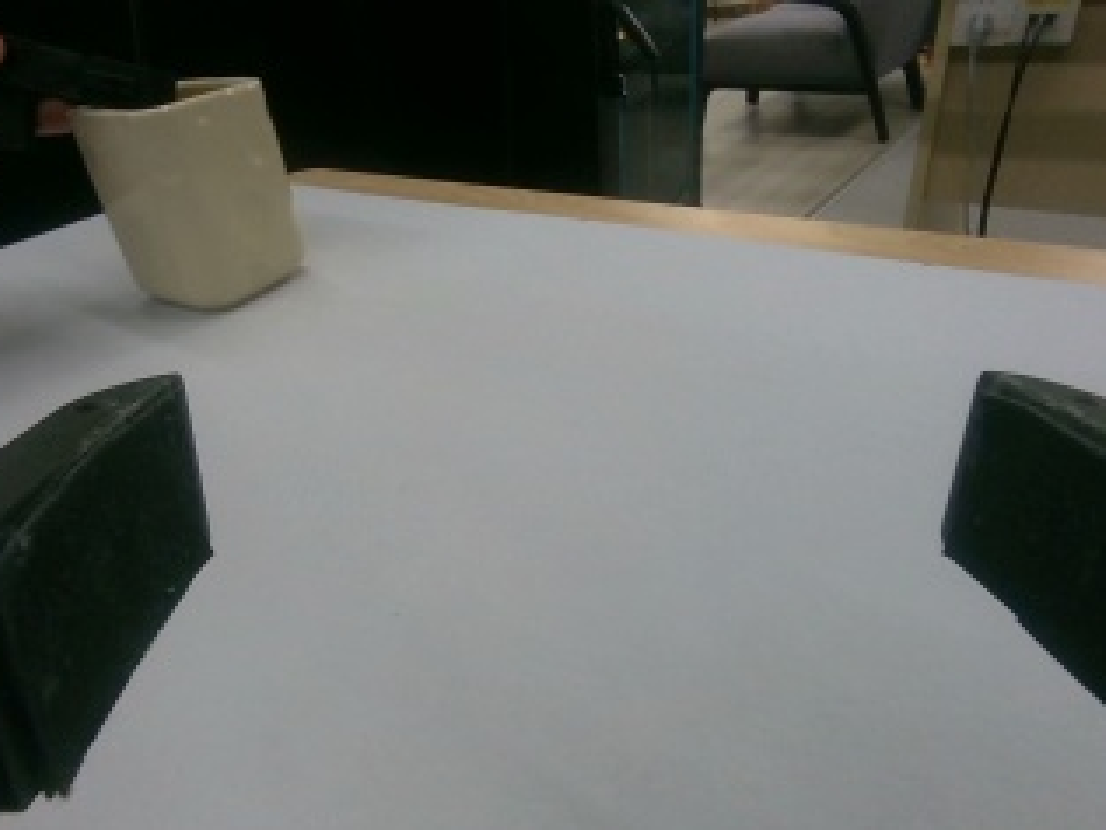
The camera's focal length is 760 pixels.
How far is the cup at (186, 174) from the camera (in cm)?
38.0
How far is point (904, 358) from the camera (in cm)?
30.3
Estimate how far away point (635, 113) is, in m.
1.752
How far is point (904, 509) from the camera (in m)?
0.231
